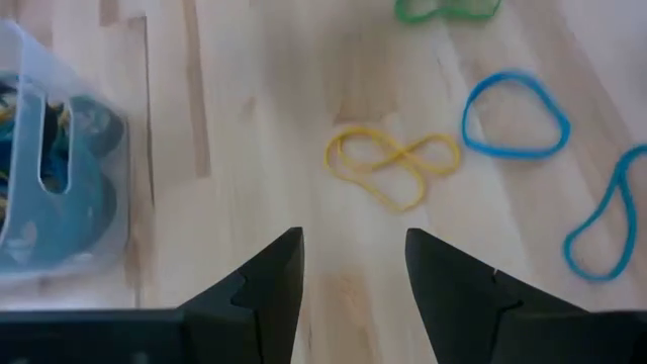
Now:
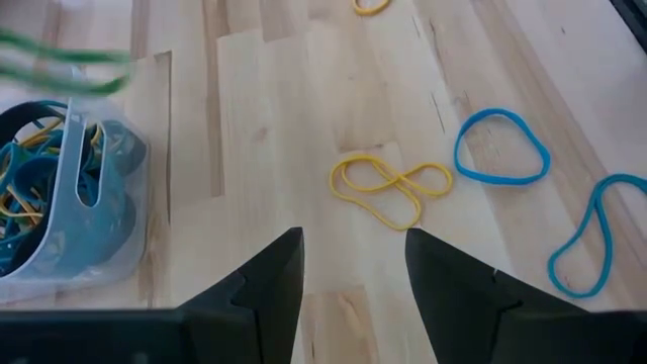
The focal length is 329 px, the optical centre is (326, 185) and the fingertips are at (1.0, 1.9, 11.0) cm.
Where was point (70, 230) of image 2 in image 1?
[38, 220]
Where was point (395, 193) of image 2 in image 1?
[397, 170]
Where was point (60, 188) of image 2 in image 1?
[18, 175]
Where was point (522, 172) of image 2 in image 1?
[537, 143]
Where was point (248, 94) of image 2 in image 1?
[233, 61]
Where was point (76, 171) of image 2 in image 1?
[37, 155]
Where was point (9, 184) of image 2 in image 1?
out of view
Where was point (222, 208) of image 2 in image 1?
[209, 191]
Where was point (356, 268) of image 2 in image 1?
[355, 254]
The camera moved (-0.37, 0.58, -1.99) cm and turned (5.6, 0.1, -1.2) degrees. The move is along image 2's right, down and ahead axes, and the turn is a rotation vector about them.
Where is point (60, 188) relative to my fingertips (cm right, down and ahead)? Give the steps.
In image 1: (18, 175)
Lens distortion: small
Corrected for the turn = (18, 175) rotated by (-5.6, -0.1, 1.2) degrees = (17, 201)
Shift in x = 17 - 60 = -43 px
Pixels from centre = 17 - 326 = -309 px
Depth = (focal length · move right - pixels from centre · move ahead) / shift = (329 · (-0.37) - (-309) · (-1.99)) / (-43) = (-121.73 - 614.91) / (-43) = -736.64 / (-43) = 17.1 cm
Right of the camera ≈ -14.1 cm
Down from the camera ≈ 0.2 cm
Offset = (right, down, depth) - fingertips = (-14.1, 0.2, 17.1) - (1.0, 1.9, 11.0) = (-15.1, -1.7, 6.1) cm
Between the fingers? no
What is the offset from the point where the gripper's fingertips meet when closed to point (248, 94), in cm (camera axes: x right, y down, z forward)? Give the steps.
In image 1: (233, 61)
Lens distortion: small, but the parallax is too slight for a reliable depth
Estimated depth ≈ 27.1 cm
Right of the camera = (x - centre x) · depth / focal length = (248 - 326) · 27.1 / 329 = -6.4 cm
Down from the camera = (y - centre y) · depth / focal length = (94 - 185) · 27.1 / 329 = -7.5 cm
Offset = (right, down, depth) - fingertips = (-6.4, -7.5, 27.1) - (1.0, 1.9, 11.0) = (-7.4, -9.4, 16.1) cm
Between the fingers? no
